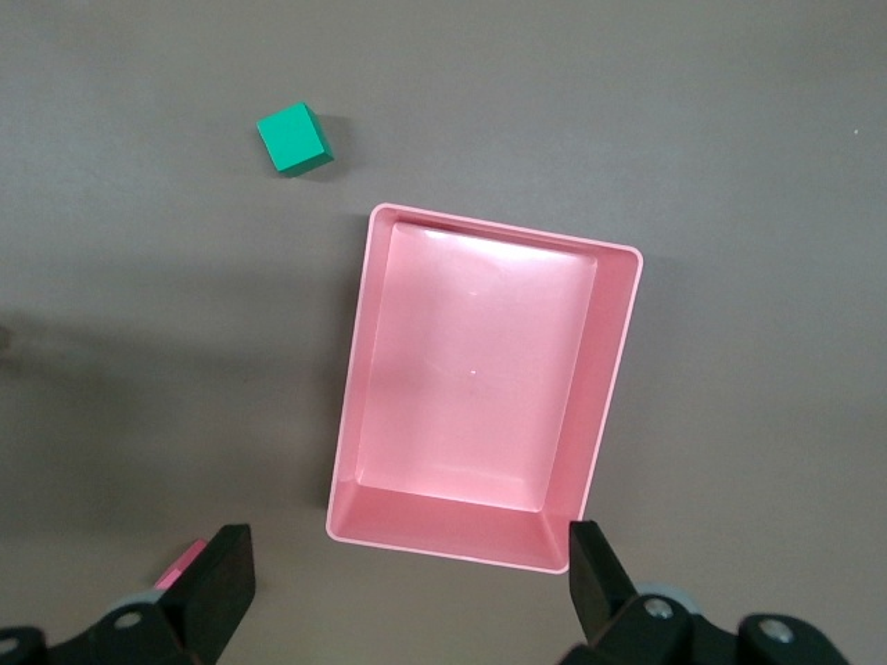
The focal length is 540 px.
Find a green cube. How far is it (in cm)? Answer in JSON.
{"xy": [293, 139], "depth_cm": 49.6}
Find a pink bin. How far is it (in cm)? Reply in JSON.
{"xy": [478, 374], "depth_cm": 58.7}
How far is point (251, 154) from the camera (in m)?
0.54
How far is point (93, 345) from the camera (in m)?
0.58
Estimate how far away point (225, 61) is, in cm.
52.7
